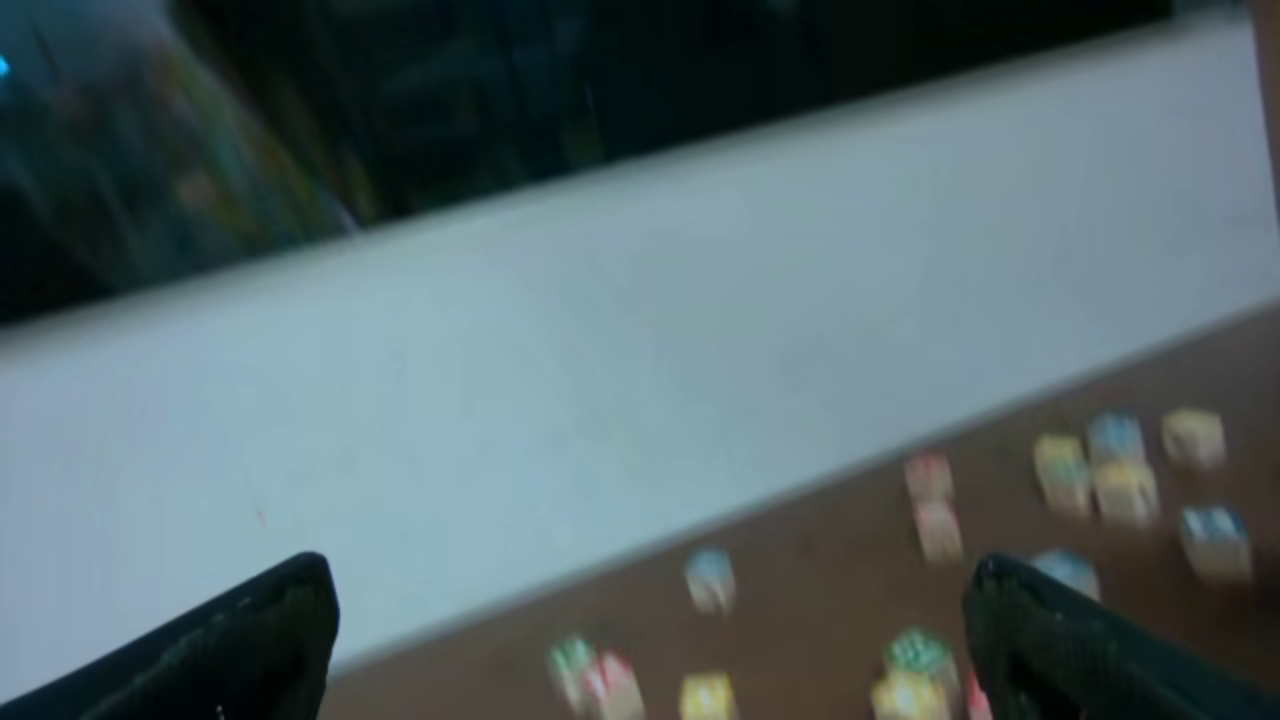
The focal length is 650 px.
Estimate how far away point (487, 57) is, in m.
0.60
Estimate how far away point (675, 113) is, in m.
0.64
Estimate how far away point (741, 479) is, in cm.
68.5
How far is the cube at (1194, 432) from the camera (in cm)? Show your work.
Real size ≈ 4.9 cm
Edges: (1194, 411), (1194, 467)
Apparent size = 467 - 411 = 56 px
Depth = focal length × real size / apparent size = 650 × 4.9 / 56 = 56.9 cm
